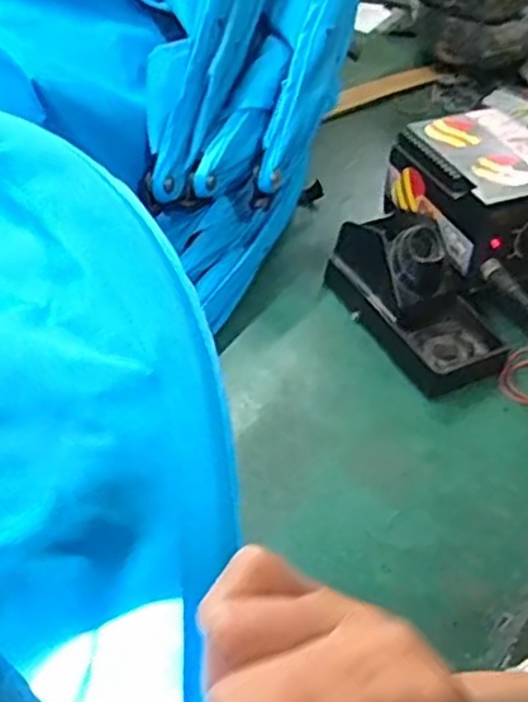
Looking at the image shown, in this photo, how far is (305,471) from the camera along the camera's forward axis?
50.6cm

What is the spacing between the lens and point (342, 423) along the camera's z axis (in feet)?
1.75

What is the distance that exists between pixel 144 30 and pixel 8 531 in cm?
41.1

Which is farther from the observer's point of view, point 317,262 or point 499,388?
point 317,262

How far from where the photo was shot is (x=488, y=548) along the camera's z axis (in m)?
0.47

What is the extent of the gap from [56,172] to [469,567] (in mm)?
323

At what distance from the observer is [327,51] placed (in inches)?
23.75

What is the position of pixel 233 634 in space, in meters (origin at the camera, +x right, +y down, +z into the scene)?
(-0.008, 0.079, 0.210)

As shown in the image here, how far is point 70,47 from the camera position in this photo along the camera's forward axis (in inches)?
21.53

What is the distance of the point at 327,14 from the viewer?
589 mm

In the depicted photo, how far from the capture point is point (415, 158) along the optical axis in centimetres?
62.4

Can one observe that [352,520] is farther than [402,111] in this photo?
No

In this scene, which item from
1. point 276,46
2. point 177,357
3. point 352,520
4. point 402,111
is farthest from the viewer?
point 402,111

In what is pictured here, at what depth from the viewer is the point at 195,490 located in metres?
0.34

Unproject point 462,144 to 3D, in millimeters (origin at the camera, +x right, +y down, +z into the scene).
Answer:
(153, -156, 610)

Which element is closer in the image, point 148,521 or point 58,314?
point 148,521

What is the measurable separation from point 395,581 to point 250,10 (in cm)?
42.5

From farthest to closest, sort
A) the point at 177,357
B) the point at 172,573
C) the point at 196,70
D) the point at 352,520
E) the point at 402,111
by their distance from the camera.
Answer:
1. the point at 402,111
2. the point at 196,70
3. the point at 352,520
4. the point at 177,357
5. the point at 172,573

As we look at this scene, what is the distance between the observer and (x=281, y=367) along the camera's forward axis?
1.870ft

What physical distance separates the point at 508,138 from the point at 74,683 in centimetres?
51.5

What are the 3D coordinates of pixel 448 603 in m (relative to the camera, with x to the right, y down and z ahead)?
(0.109, 0.150, 0.442)

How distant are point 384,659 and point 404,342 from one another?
374mm

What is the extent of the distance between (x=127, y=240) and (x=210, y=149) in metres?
0.19
